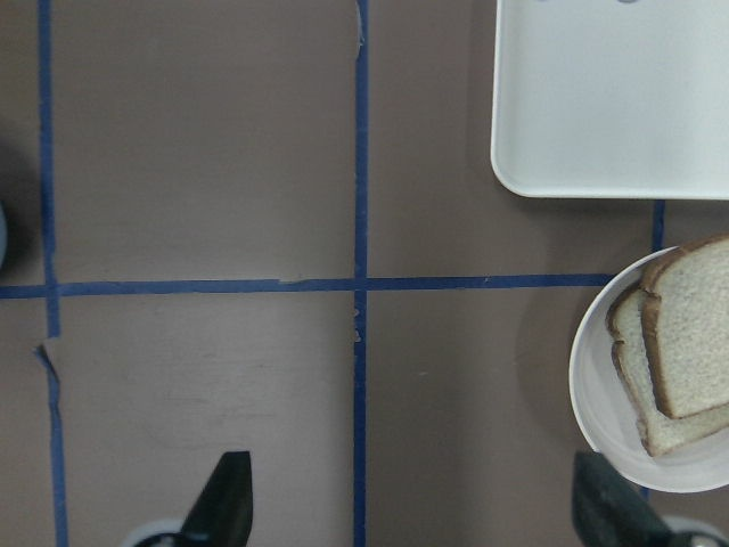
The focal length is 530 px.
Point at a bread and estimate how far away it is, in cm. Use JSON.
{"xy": [685, 318], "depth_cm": 39.9}
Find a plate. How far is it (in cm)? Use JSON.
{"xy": [697, 467], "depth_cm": 43.5}
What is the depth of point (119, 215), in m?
0.408
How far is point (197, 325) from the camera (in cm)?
41.7
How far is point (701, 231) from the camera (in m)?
0.434
